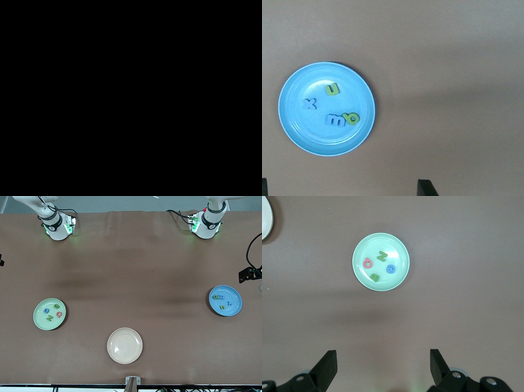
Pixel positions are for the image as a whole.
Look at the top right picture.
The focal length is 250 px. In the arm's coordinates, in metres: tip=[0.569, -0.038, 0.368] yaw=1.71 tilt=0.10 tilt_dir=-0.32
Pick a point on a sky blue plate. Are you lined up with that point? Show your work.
Sky blue plate: pixel (316, 134)
Spot straight below the gripper: (361, 96)
Gap right in the picture ≈ -0.099 m
Gap up in the picture ≈ -0.084 m
Picture right, in the arm's axes = (cos(yaw), sin(yaw)) = (cos(1.71), sin(1.71)) = (-0.139, 0.990)
Picture up, in the arm's axes = (-sin(yaw), cos(yaw)) = (-0.990, -0.139)
Move = gap right × picture right + gap up × picture up = -0.099 × (-0.139, 0.990) + (-0.084) × (-0.990, -0.139) = (0.097, -0.086) m
Target = tip + move = (0.569, -0.038) + (0.097, -0.086) = (0.666, -0.124) m
Length of the move = √(0.097² + (-0.086)²) = 0.130 m
Lined up (within 0.02 m)? 0.130 ≥ 0.02, so no
